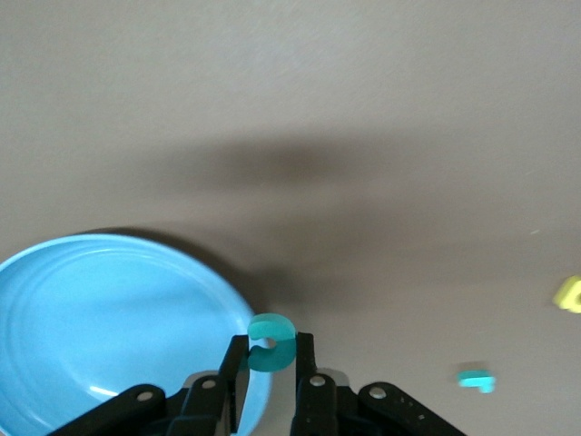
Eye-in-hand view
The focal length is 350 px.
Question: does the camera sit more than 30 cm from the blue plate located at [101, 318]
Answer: no

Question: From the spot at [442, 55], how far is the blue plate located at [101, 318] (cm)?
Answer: 27.6 cm

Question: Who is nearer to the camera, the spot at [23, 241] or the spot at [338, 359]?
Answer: the spot at [23, 241]

